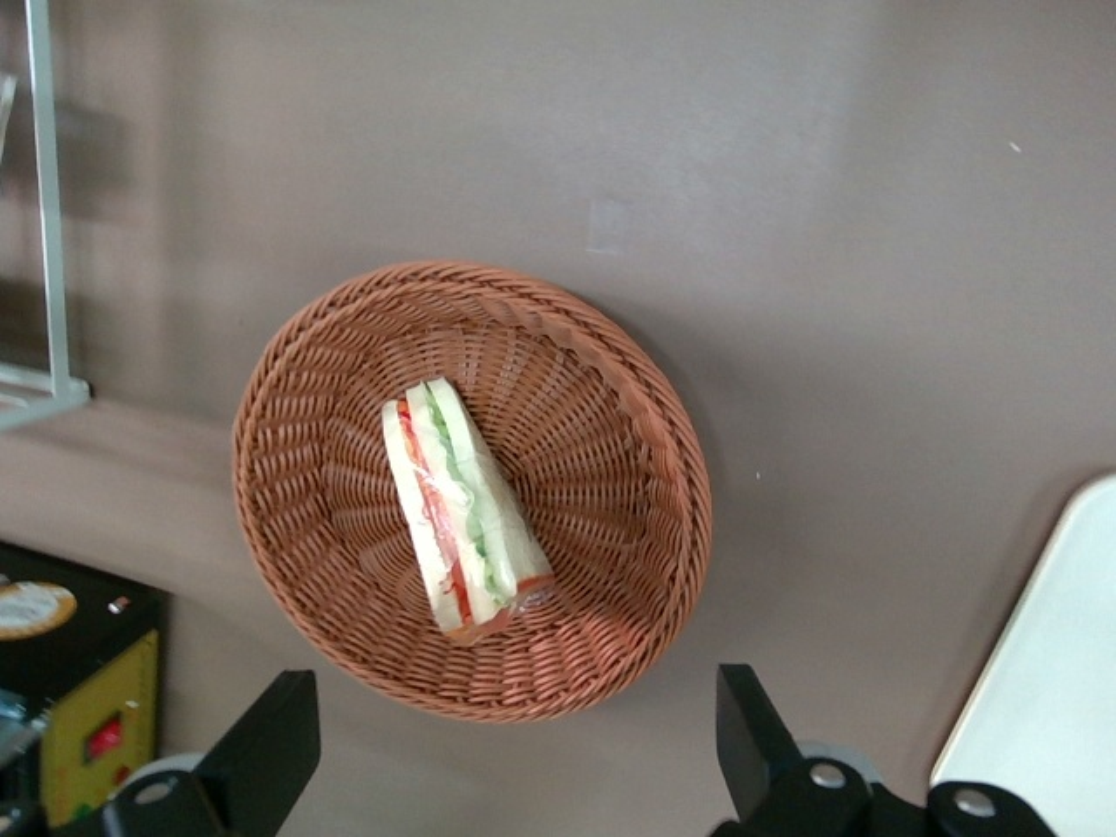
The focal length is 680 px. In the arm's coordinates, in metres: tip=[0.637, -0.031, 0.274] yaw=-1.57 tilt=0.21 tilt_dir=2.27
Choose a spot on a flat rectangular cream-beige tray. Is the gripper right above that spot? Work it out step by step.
Flat rectangular cream-beige tray: at (1047, 700)
Spot straight below the gripper: (611, 386)
Error right in the image ≈ 0.282 m
Error up in the image ≈ -0.199 m
Image right, in the arm's axes = (cos(yaw), sin(yaw)) = (cos(-1.57), sin(-1.57)) = (0.001, -1.000)
Image up, in the arm's axes = (-sin(yaw), cos(yaw)) = (1.000, 0.001)
Move = error right × image right + error up × image up = 0.282 × (0.001, -1.000) + (-0.199) × (1.000, 0.001) = (-0.199, -0.282) m
Target = tip + move = (0.637, -0.031) + (-0.199, -0.282) = (0.438, -0.313) m
Distance to move = √((-0.199)² + (-0.282)²) = 0.345 m
Lined up (within 0.02 m)? 0.345 ≥ 0.02, so no
